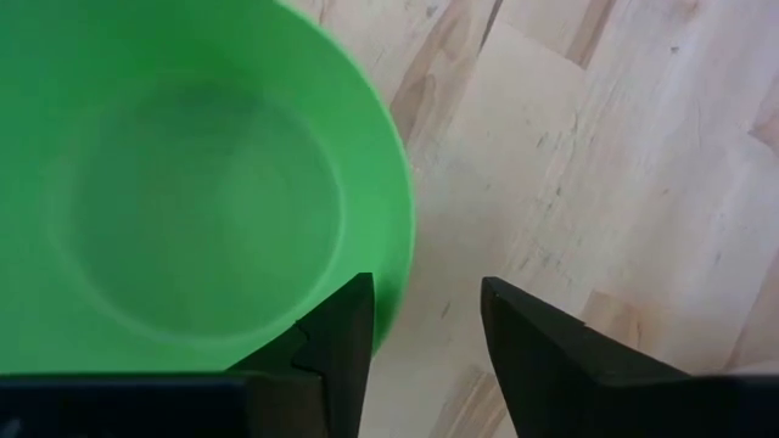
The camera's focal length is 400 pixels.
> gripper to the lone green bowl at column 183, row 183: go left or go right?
Going by the photo, left.
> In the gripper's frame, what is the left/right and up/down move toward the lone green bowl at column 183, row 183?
It's 78mm left and 24mm up in the gripper's frame.
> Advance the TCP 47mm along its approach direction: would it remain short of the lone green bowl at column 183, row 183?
no
